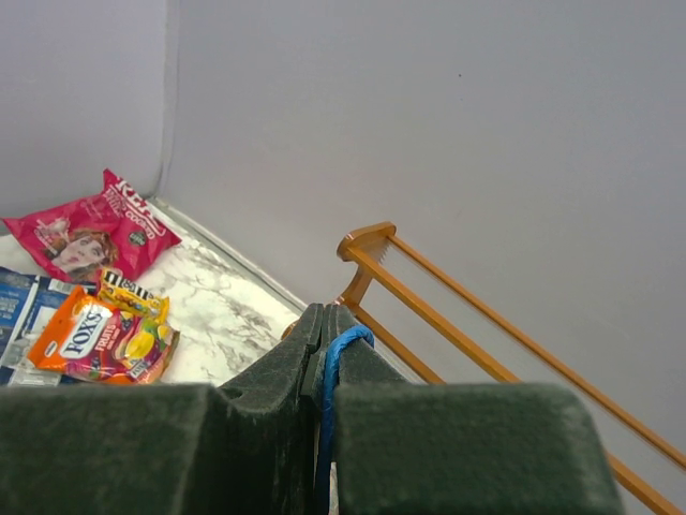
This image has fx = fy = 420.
(1) Checking: how far is pixel 164,157 from my camera right now? Report lengths in cm. Round it. Don't use digits.
Solution: Ninety-three centimetres.
(2) Q: distance between pixel 460,44 and pixel 164,157? Report lengths in cm. Round it. Don't use digits.
Solution: Sixty-seven centimetres.
(3) What's the z-distance of pixel 465,185 from the camera? Report lengths in cm. Round it. Don't use digits.
Solution: Sixty-one centimetres.
